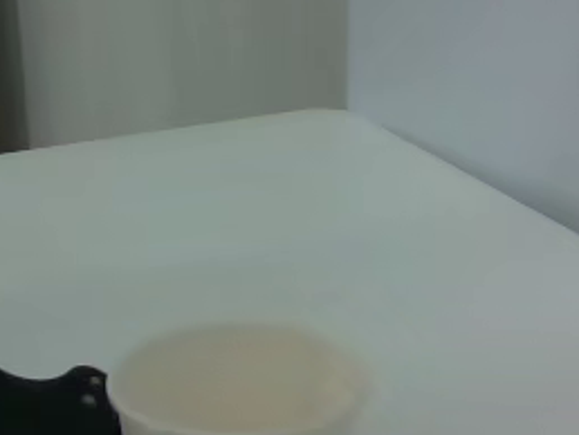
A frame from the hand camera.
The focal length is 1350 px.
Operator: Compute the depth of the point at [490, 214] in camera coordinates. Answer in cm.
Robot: About 72.2 centimetres.
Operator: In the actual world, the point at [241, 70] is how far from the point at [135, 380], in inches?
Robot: Straight line: 33.4 inches.
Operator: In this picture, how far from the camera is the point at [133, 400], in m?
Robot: That's 0.383 metres.
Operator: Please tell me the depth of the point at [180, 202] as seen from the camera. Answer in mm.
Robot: The point at [180, 202] sits about 735 millimetres away.
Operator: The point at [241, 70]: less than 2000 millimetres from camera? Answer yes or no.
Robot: yes
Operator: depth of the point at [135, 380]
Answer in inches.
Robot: It's about 15.2 inches away.
